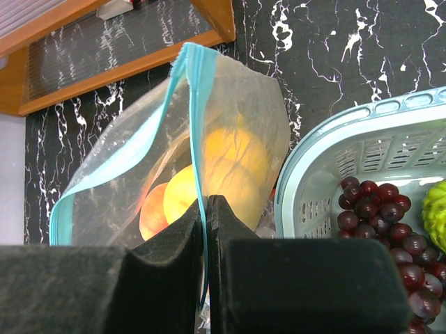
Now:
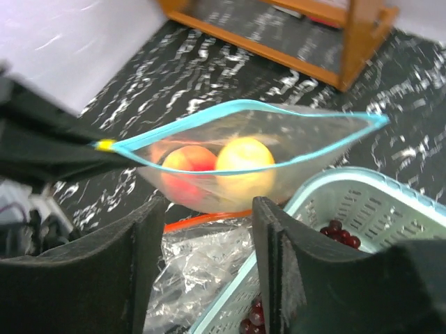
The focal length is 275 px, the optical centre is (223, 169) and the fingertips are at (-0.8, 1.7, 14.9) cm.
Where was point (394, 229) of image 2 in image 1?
[426, 146]
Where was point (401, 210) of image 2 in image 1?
[414, 130]
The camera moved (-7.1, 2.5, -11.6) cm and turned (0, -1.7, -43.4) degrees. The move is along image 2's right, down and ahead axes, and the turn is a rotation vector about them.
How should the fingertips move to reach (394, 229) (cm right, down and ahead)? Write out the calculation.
In image 1: (426, 146)
Lens distortion: small
Corrected for the turn = (426, 146) rotated by (0, 1.7, 43.4) degrees = (397, 297)
Shift in y = 297 - 229 = 68 px
Pixels from centre = 297 - 169 = 128 px
Depth = (focal length · move down - pixels from centre · move ahead) / shift = (275 · 2.5 - 128 · (-11.6)) / 68 = (687.5 - (-1484.8)) / 68 = 2172.3 / 68 = 31.9 cm
Right of the camera ≈ 20.1 cm
Down from the camera ≈ 7.0 cm
From the fingertips = (right, down, depth) - fingertips = (20.1, 7.0, 31.9) - (-0.8, 1.7, 14.9) = (20.9, 5.3, 17.0) cm
Between the fingers? no
